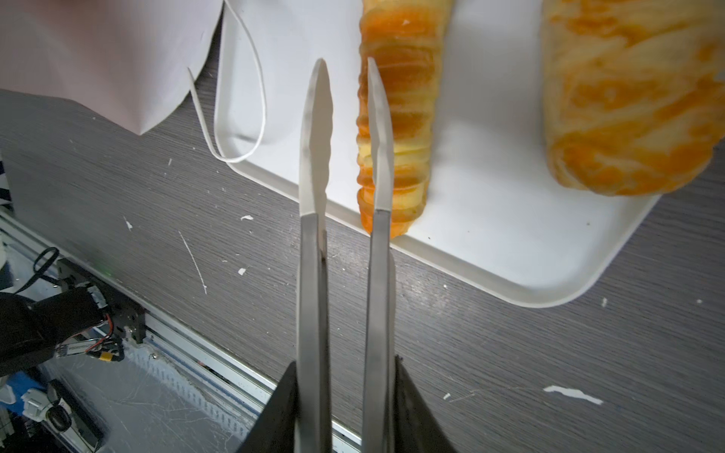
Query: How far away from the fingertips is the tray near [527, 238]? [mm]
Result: 151 mm
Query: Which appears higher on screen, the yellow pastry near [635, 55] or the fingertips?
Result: The yellow pastry near [635, 55]
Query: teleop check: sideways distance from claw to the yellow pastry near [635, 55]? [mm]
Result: Right: 120 mm
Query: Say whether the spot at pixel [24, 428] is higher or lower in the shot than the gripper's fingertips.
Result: Lower
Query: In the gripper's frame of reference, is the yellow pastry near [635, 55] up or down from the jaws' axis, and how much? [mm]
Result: Up: 100 mm
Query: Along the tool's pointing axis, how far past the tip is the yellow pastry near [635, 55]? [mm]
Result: 60 mm
